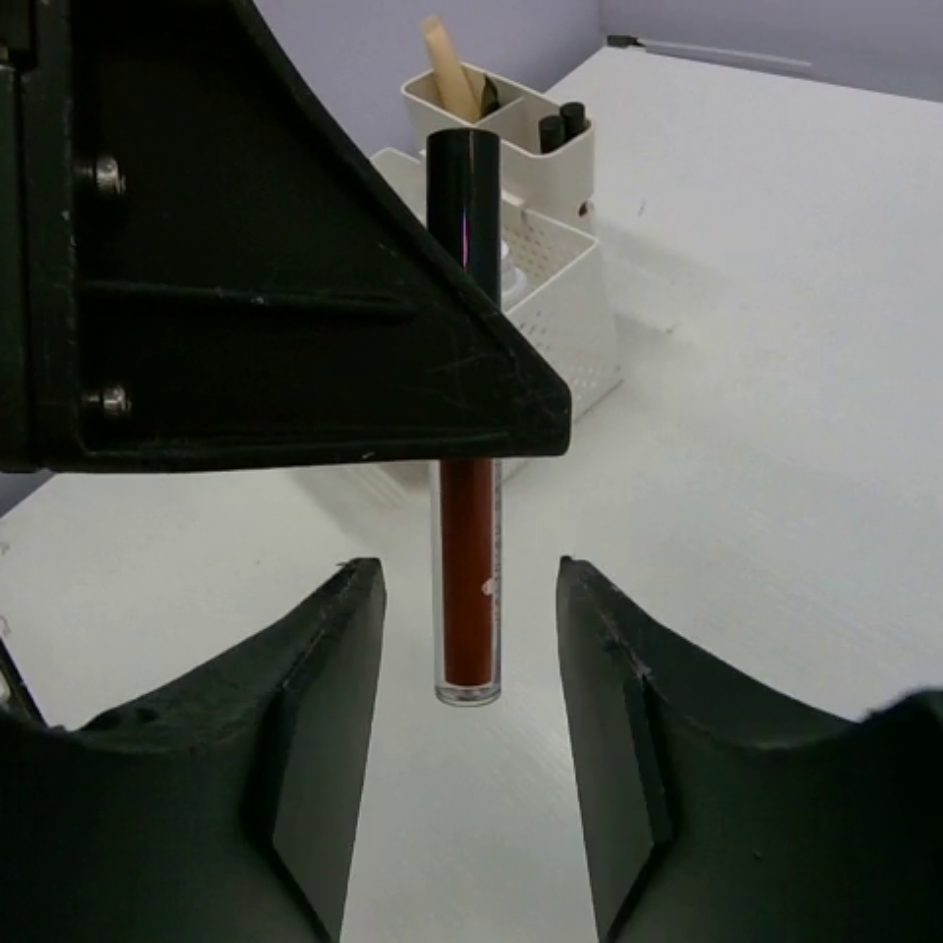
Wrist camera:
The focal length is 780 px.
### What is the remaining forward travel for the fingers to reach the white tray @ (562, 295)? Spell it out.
Twenty-four centimetres.

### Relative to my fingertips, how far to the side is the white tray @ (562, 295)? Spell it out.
Right by five centimetres.

